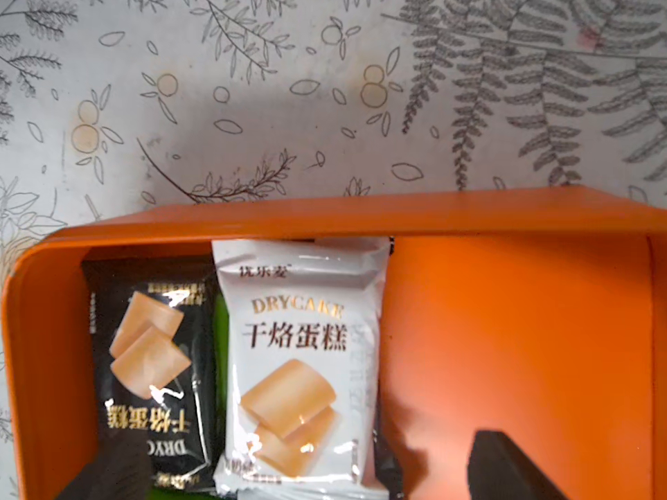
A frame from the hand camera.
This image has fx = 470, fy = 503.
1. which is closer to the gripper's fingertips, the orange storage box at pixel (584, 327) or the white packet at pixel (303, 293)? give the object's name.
The white packet.
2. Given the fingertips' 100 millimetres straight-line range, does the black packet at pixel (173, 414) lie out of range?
No.
